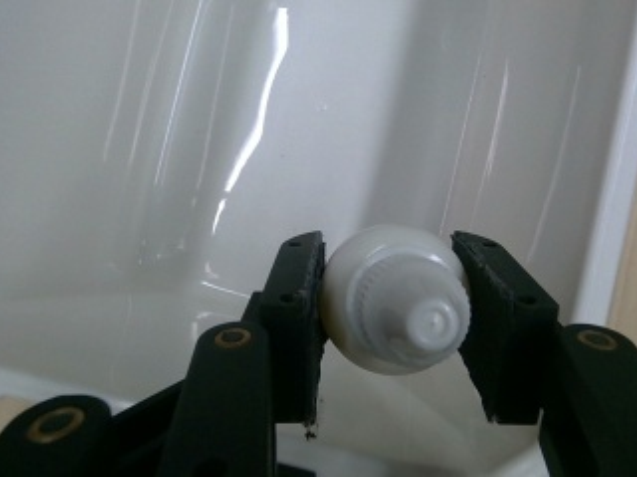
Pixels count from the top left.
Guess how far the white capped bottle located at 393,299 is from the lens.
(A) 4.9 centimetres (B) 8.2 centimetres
(B) 8.2 centimetres
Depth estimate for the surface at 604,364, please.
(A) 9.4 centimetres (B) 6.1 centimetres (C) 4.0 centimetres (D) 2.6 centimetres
(B) 6.1 centimetres
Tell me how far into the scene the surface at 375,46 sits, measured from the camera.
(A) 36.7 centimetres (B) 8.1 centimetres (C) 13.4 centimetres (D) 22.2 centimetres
(D) 22.2 centimetres
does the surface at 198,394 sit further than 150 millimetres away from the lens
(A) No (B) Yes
(A) No
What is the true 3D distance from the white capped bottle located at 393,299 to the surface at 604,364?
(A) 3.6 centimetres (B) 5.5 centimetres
(A) 3.6 centimetres
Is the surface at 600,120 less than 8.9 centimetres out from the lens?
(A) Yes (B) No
(B) No
